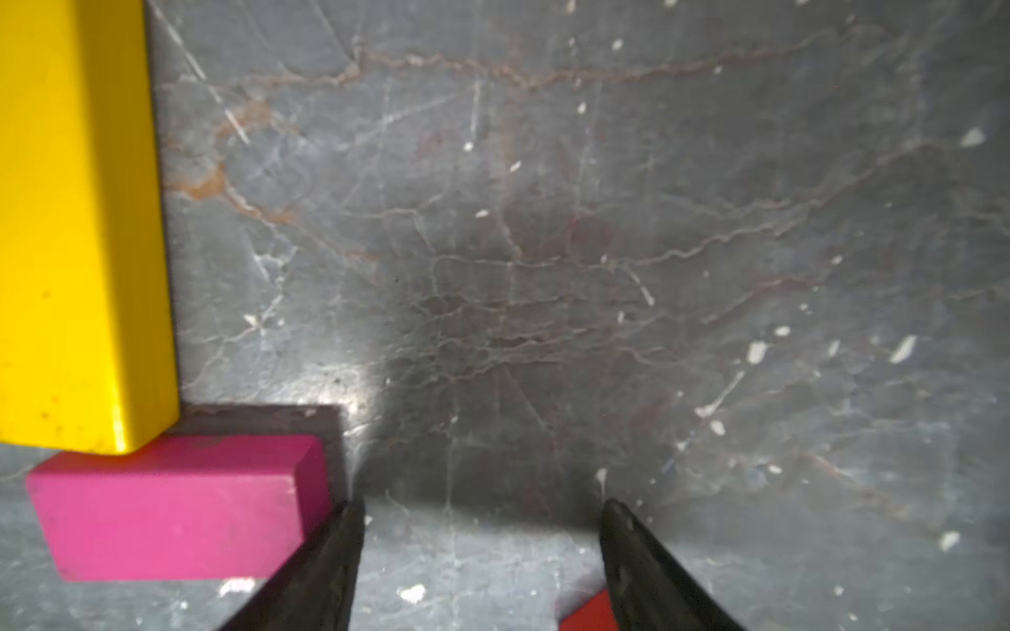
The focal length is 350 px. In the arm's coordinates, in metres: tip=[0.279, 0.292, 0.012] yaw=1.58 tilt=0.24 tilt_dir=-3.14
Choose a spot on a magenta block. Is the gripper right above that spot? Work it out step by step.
Magenta block: pixel (201, 507)
Going straight down, the gripper lands at: (494, 511)
Offset right in the image ≈ -0.065 m
Offset up in the image ≈ 0.015 m
Image right, in the arm's axes = (cos(yaw), sin(yaw)) = (cos(1.58), sin(1.58)) = (-0.009, 1.000)
Image up, in the arm's axes = (-sin(yaw), cos(yaw)) = (-1.000, -0.009)
Move = offset right × image right + offset up × image up = -0.065 × (-0.009, 1.000) + 0.015 × (-1.000, -0.009) = (-0.014, -0.065) m
Goal = tip + move = (0.279, 0.292) + (-0.014, -0.065) = (0.265, 0.227) m
Distance to move = √((-0.014)² + (-0.065)²) = 0.066 m
Lined up (within 0.02 m)? 0.066 ≥ 0.02, so no
